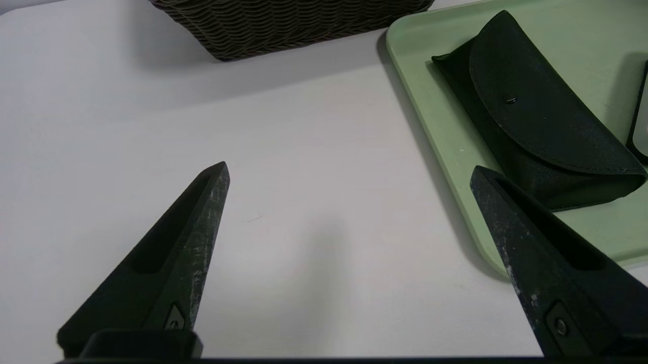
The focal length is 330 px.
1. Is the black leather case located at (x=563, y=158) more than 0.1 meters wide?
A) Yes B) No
B) No
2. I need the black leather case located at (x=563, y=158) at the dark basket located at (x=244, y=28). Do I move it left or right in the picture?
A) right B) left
B) left
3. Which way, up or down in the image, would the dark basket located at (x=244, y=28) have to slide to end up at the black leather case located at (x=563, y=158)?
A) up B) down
B) down
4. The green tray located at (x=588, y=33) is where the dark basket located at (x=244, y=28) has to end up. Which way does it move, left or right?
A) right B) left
A) right
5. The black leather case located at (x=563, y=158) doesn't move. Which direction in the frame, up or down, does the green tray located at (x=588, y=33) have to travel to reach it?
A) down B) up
A) down
